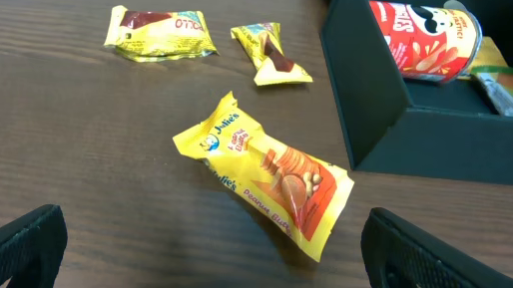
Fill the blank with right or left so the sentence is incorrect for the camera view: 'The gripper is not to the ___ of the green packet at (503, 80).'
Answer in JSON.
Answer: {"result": "left"}
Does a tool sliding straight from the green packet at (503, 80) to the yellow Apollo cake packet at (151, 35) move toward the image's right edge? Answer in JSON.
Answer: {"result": "no"}
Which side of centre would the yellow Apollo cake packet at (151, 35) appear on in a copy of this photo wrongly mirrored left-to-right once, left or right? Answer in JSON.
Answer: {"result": "right"}
